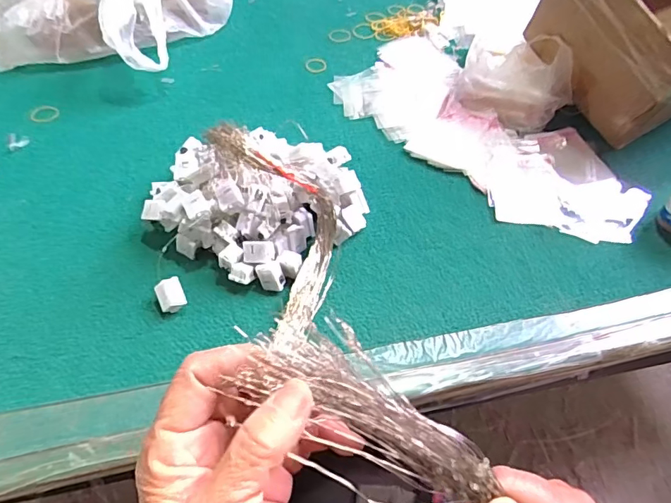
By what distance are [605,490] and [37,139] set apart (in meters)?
1.068

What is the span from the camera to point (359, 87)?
2.111ft

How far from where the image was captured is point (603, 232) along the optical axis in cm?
47.8

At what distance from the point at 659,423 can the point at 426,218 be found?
2.639ft

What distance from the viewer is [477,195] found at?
51.5 cm

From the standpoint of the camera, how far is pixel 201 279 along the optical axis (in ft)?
1.479

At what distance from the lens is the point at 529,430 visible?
0.912 metres

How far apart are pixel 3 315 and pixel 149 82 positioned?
361 millimetres

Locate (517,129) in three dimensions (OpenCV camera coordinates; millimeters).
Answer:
(226, -151, 574)

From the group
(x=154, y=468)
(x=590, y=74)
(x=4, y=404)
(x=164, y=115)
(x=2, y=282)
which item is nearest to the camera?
(x=154, y=468)

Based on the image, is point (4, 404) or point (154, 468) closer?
point (154, 468)

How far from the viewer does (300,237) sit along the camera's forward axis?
0.458 metres

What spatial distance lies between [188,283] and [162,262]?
0.127 ft

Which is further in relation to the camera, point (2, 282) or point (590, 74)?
point (590, 74)

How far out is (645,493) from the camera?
0.841 m

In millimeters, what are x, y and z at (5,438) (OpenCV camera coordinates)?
(-242, 138, 362)

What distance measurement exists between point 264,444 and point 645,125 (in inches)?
21.88

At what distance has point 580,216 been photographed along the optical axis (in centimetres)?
49.4

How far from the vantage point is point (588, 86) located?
0.551 metres

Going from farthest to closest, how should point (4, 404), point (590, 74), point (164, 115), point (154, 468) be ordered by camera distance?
point (164, 115), point (590, 74), point (4, 404), point (154, 468)

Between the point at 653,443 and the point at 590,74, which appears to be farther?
the point at 653,443

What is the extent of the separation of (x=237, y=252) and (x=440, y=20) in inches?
21.78

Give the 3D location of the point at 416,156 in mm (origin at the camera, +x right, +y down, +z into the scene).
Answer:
(96, -112, 553)
